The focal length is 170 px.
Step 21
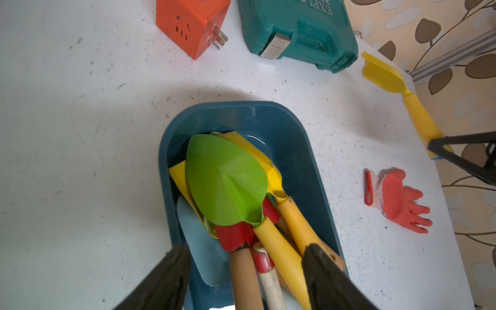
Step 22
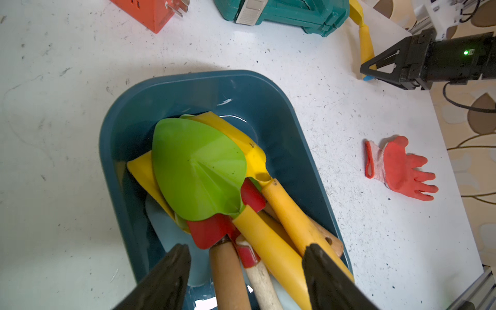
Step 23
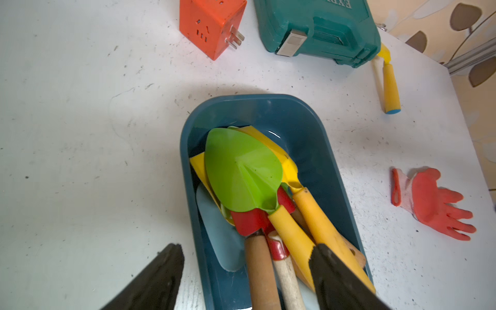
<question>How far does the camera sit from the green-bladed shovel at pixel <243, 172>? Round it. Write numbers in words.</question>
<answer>sixteen centimetres</answer>
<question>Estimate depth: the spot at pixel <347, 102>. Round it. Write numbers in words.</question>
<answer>thirty-four centimetres</answer>
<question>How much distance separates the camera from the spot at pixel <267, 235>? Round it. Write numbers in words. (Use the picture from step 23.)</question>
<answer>sixteen centimetres</answer>
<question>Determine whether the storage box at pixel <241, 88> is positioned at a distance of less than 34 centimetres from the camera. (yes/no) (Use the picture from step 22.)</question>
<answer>yes</answer>
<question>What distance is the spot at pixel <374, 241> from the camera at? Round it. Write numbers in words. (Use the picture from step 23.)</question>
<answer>twenty-eight centimetres</answer>
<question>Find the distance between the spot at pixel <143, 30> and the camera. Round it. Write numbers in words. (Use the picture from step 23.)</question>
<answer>twenty-two centimetres</answer>
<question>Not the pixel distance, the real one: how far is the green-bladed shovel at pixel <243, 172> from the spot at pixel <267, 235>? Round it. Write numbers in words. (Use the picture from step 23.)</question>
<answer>six centimetres</answer>
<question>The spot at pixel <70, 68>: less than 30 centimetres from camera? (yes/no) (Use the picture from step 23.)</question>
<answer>yes</answer>
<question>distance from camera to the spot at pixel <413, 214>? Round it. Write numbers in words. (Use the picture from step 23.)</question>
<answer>thirty-three centimetres</answer>
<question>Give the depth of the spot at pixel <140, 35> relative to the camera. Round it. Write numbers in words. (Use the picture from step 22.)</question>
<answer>nineteen centimetres</answer>
